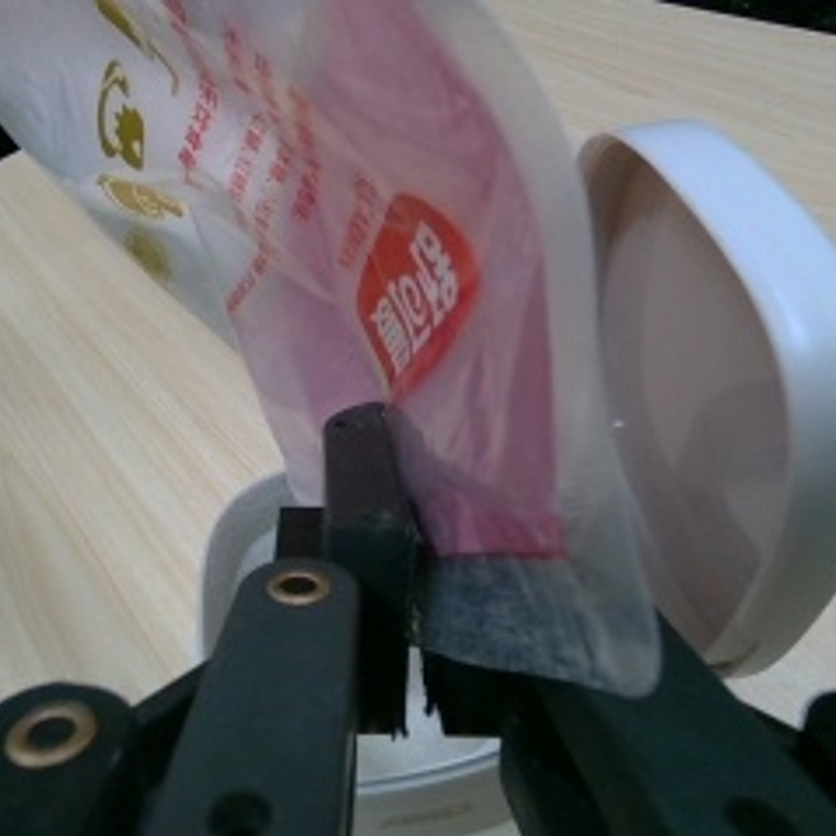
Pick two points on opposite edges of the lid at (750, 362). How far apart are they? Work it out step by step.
Actual size ≈ 6.8 cm
Edges: (719, 134), (789, 650)
Apparent size = √((789 − 719)² + (650 − 134)²) = 521 px
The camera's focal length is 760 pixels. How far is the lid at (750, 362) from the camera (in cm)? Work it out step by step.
Distance from the camera = focal length × actual size / apparent size = 760 × 6.8 / 521 = 9.9 cm
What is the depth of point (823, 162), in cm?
37.9
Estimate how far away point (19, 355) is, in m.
0.406
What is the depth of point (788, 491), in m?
0.082
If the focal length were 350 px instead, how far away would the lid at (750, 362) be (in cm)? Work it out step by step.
Distance from the camera = focal length × actual size / apparent size = 350 × 6.8 / 521 = 4.6 cm
